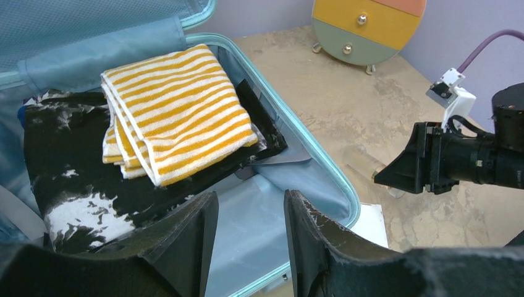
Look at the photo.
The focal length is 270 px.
Prompt: How much further along its pointing direction must the tool tip go to reach the level of the black garment located at <77, 184>?
Response: approximately 11.0 cm

Prompt: My fingers vs the black garment located at <77, 184>: how far apart, left to right?
Response: left: 22.8 cm

